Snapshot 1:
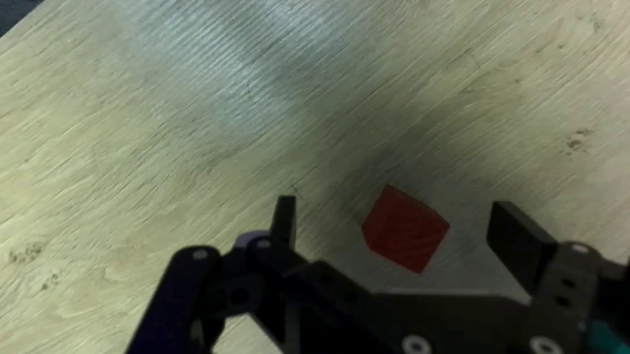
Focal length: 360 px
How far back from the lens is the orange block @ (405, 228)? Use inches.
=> The range from the camera to the orange block @ (405, 228) is 9.1 inches.
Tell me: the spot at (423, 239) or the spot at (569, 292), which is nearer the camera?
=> Of the spot at (423, 239) and the spot at (569, 292), the shallower in depth is the spot at (569, 292).
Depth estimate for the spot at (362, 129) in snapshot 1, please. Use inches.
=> Seen from the camera, the spot at (362, 129) in snapshot 1 lies at a depth of 10.1 inches.
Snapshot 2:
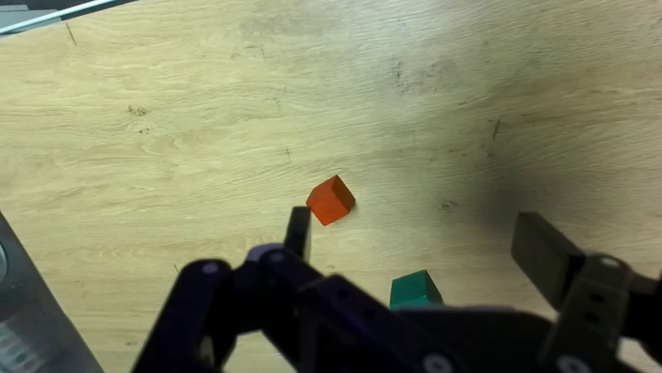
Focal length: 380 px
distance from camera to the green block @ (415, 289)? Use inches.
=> Measured from the camera, the green block @ (415, 289) is 18.9 inches away.
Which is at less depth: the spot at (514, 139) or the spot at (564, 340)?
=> Checking the spot at (514, 139) against the spot at (564, 340), the one with less depth is the spot at (564, 340).
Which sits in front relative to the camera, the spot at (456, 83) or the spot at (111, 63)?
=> Of the two, the spot at (456, 83) and the spot at (111, 63), the one nearest the camera is the spot at (456, 83).
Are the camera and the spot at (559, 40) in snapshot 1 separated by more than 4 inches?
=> yes
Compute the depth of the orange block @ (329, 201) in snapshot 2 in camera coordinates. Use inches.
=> Along the camera's viewing axis, the orange block @ (329, 201) in snapshot 2 is 17.4 inches out.
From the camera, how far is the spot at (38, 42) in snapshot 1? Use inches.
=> The distance from the camera to the spot at (38, 42) in snapshot 1 is 9.5 inches.
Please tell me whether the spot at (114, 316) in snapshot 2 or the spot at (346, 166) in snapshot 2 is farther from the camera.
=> Of the spot at (114, 316) in snapshot 2 and the spot at (346, 166) in snapshot 2, the one with the larger depth is the spot at (114, 316) in snapshot 2.
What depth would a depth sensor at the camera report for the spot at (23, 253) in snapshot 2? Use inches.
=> The spot at (23, 253) in snapshot 2 sits 29.4 inches from the camera.
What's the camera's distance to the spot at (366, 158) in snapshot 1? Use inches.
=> The spot at (366, 158) in snapshot 1 appears at a camera distance of 10.2 inches.
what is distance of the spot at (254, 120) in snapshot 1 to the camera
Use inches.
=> Looking through the camera, the spot at (254, 120) in snapshot 1 is about 10.0 inches away.
